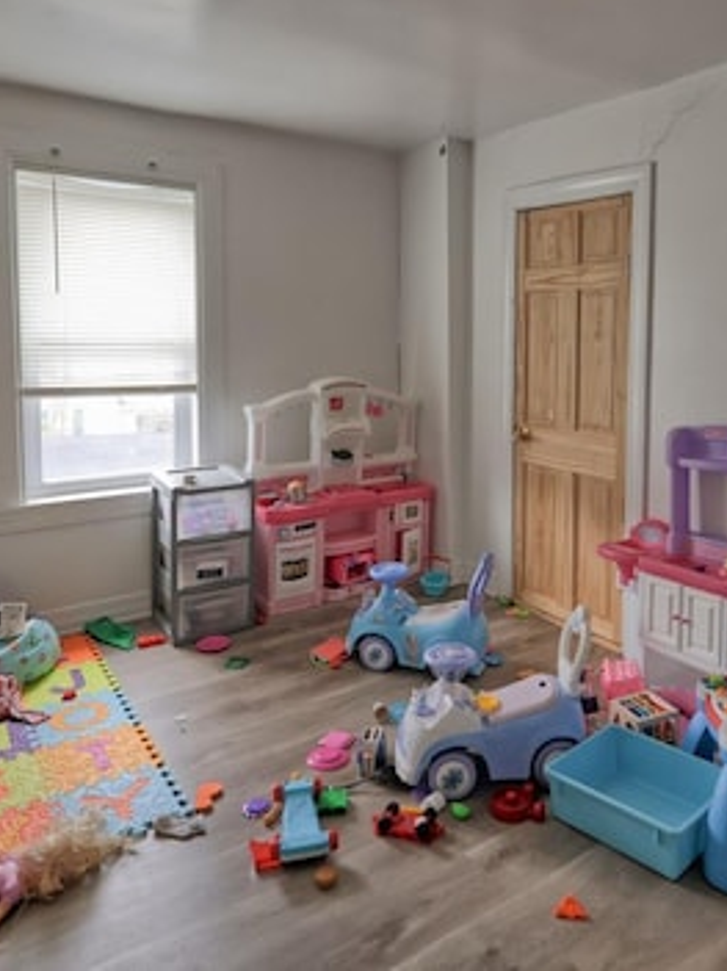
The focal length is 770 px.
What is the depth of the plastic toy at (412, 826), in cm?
209.6
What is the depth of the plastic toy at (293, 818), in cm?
201.0
